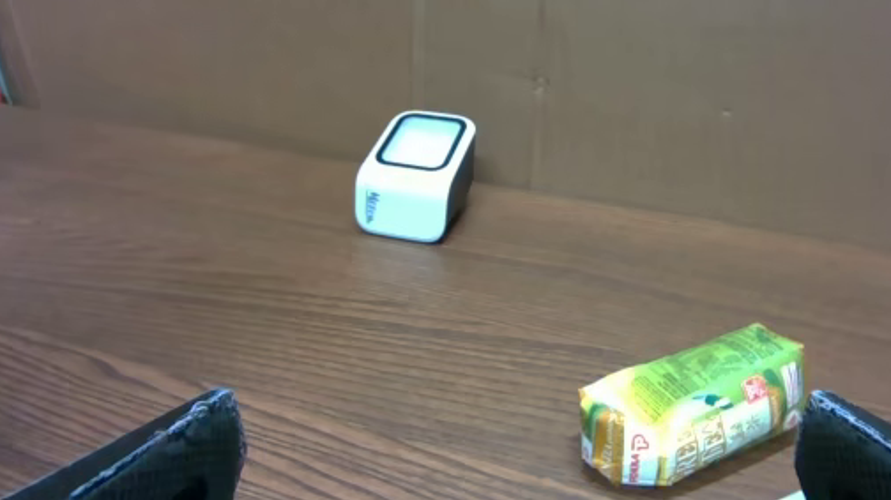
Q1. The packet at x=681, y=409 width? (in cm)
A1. That'd be about 5.9 cm.

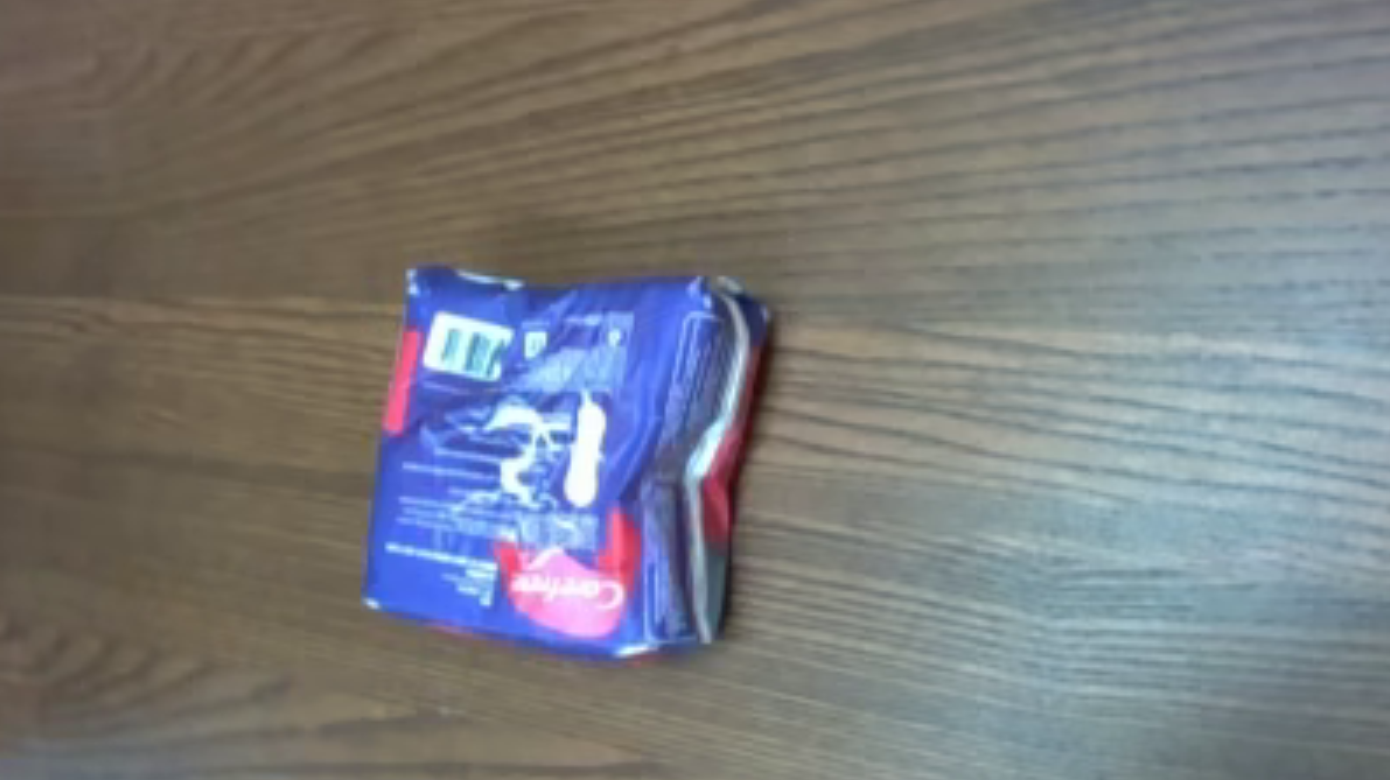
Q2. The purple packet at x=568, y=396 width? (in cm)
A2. That'd be about 12.3 cm.

